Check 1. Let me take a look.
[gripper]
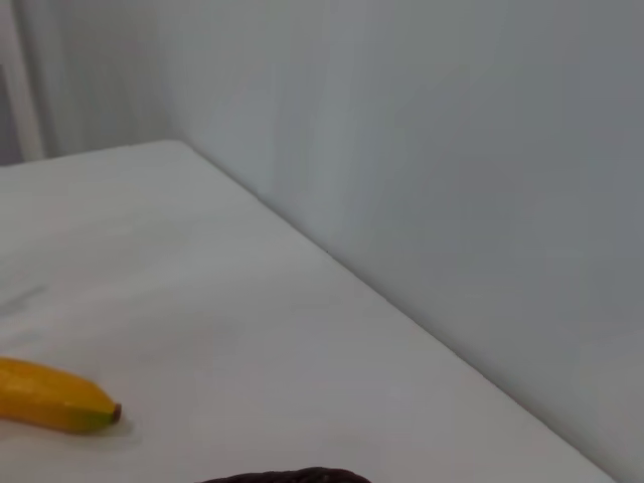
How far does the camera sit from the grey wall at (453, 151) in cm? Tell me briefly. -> Its depth is about 45.0cm.
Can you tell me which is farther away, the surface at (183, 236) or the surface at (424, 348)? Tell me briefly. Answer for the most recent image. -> The surface at (183, 236).
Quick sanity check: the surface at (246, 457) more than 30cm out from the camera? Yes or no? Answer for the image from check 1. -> Yes.
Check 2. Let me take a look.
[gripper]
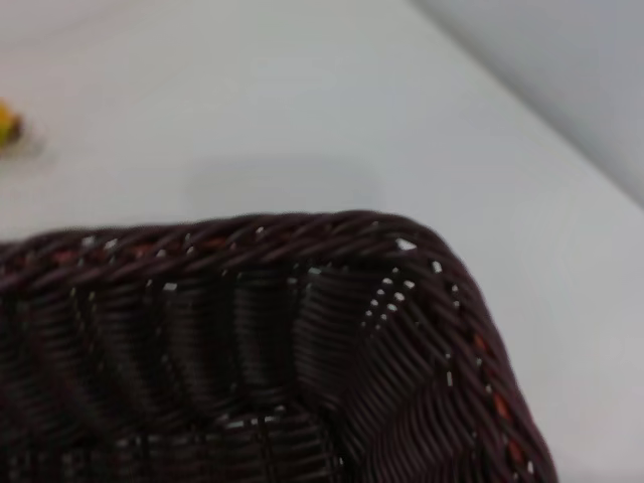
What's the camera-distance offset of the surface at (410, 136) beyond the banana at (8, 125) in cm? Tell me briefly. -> by 7.5cm
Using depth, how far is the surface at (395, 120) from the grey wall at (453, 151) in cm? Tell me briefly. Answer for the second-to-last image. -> Around 6.4cm.
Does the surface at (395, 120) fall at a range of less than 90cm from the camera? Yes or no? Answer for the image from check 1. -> Yes.
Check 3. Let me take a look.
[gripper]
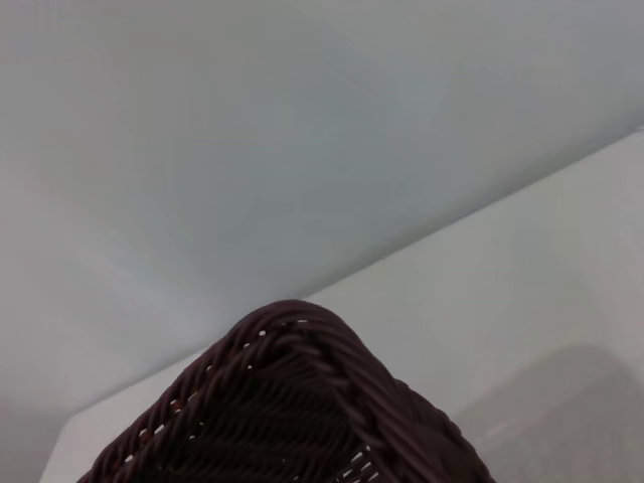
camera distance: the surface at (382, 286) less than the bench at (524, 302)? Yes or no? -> No.
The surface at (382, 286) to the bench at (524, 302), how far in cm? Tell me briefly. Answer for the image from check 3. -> Around 14.2cm.
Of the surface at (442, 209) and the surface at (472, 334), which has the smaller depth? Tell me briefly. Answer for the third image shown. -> Going with the surface at (472, 334).
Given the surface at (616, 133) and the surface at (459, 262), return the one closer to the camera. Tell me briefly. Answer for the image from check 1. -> That would be the surface at (616, 133).
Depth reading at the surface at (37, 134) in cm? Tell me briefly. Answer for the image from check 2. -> Somewhere near 34.0cm.
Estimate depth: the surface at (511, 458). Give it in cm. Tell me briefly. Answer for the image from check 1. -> Somewhere near 44.2cm.
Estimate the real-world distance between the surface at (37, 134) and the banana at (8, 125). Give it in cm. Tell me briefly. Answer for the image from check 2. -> roughly 3.8cm
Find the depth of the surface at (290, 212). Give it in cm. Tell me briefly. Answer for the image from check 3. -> 49.2cm or so.
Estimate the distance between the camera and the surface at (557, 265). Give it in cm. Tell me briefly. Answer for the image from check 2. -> It's 34.3cm away.
